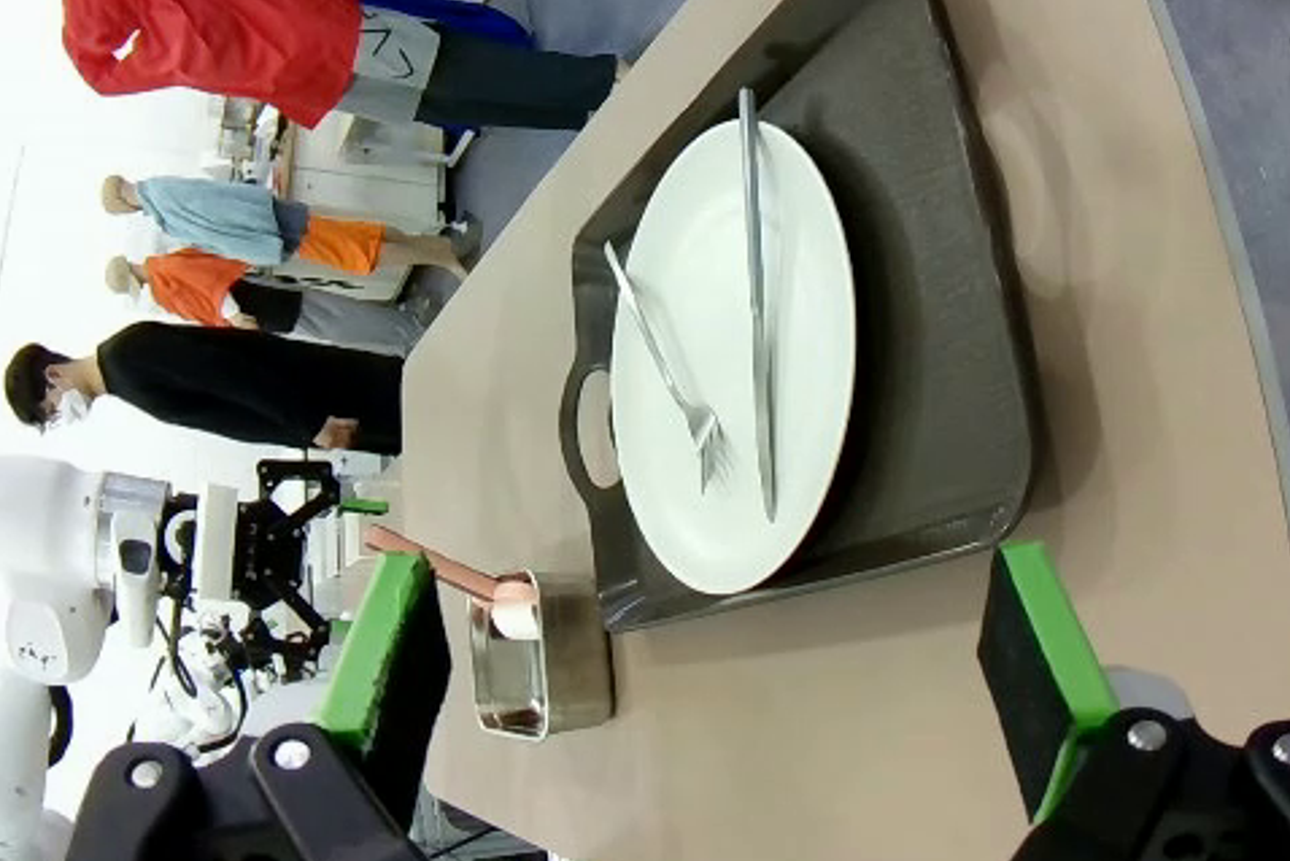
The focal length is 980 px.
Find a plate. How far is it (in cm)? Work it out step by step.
Position in the image: (732, 357)
Opposite edges: (728, 122), (737, 592)
Size in pixels = √((737 - 728)² + (592 - 122)²) = 470 px
Actual size ≈ 25.4 cm
Distance = focal length · actual size / size in pixels = 980 · 25.4 / 470 = 53.0 cm
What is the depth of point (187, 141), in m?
3.613
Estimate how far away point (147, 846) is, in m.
0.076
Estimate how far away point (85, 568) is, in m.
0.566
